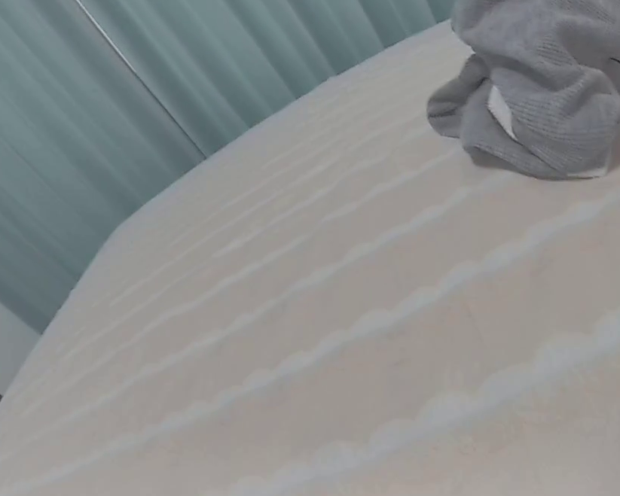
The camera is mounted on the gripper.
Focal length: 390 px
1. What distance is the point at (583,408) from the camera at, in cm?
11.6
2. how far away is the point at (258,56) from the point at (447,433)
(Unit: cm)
148.0
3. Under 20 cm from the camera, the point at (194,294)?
No.
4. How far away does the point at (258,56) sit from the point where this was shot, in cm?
138.4
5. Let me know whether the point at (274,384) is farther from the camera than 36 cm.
No.
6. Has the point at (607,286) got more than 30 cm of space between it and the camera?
No.
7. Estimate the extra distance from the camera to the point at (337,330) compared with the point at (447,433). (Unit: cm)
9.3
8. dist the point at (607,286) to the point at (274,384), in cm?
19.0
